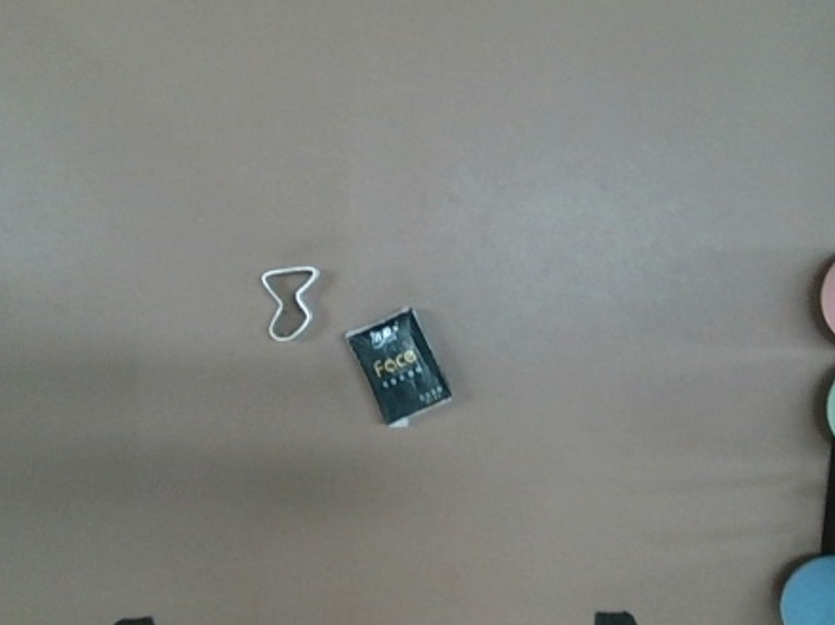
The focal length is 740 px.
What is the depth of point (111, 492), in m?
0.57
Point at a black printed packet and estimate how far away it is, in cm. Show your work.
Position in the image: (407, 380)
Edges: (378, 322), (420, 412)
Size in pixels = √((420 − 378)² + (412 − 322)²) = 99 px
Real size ≈ 7.2 cm
Depth = focal length × real size ÷ size in pixels = 740 × 7.2 ÷ 99 = 53.8 cm
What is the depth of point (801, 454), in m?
0.56
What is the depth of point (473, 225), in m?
0.55
